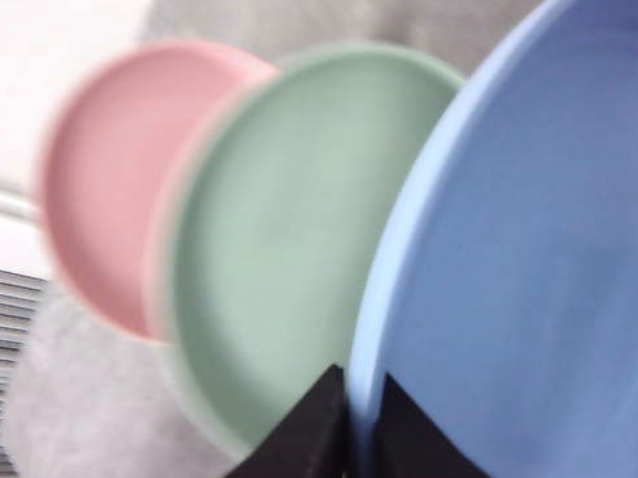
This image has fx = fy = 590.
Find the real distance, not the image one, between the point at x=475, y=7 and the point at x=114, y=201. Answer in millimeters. Around 277 mm.
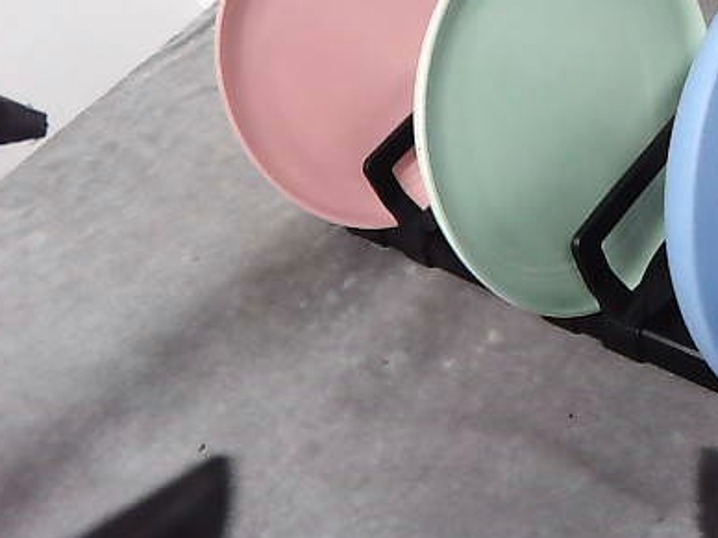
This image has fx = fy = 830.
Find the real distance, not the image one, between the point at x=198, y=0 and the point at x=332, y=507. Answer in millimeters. Around 1412 mm.
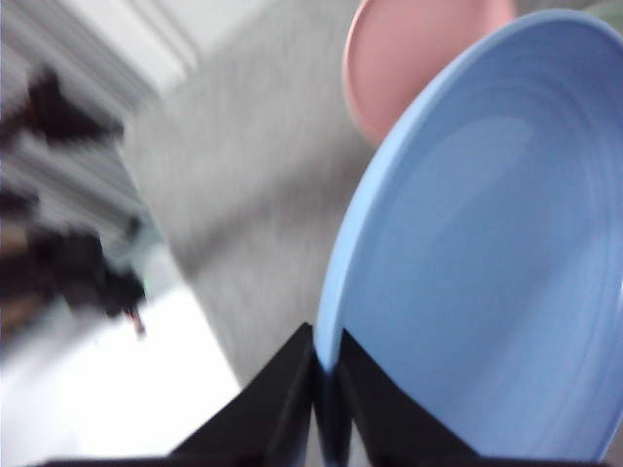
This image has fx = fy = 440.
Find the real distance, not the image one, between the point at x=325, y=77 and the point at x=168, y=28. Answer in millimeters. Around 976 mm.
